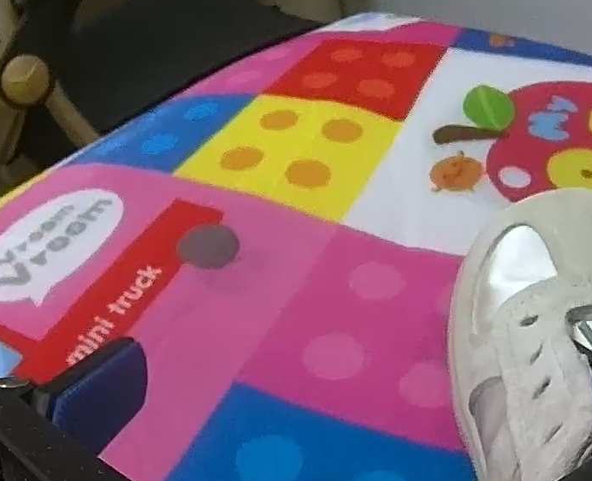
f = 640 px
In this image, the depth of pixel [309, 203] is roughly 31.8 cm.
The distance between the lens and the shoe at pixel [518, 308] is 16.9 cm.
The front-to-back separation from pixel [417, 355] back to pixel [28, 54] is 35.3 cm.
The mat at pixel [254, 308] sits 26.9 cm from the camera.
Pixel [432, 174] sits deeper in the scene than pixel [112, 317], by 6.0 cm.
